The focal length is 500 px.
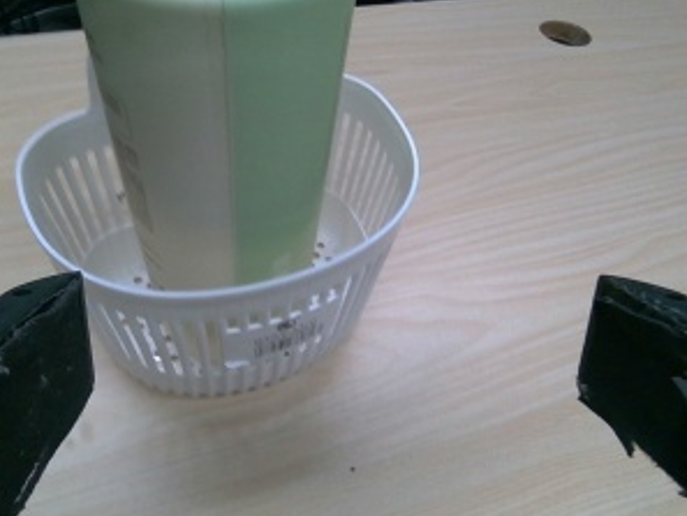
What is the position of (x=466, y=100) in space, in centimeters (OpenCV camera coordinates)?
(10.0, -13.1, 43.2)

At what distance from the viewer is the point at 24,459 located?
0.066 meters

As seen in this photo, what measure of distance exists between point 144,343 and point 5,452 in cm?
13.7

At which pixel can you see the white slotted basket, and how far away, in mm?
(262, 322), 188 mm

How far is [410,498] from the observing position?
23.1 cm

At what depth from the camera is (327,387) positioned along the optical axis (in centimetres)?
25.7

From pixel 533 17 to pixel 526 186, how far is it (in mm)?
266

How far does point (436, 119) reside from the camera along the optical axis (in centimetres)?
41.0

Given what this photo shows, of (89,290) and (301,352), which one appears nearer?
(89,290)

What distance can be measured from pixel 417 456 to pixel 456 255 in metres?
0.131

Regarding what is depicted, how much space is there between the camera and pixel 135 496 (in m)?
0.211

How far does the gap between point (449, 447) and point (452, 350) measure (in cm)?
5.4

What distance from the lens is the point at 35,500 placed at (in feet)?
0.667

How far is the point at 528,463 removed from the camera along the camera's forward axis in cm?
24.9

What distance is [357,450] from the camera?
24.0 centimetres

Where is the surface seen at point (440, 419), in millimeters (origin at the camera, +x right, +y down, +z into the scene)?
(48, 81, 256)

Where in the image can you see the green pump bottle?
[227, 114]

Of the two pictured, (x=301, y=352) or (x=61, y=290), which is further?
(x=301, y=352)

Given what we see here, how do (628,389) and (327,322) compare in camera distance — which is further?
(327,322)
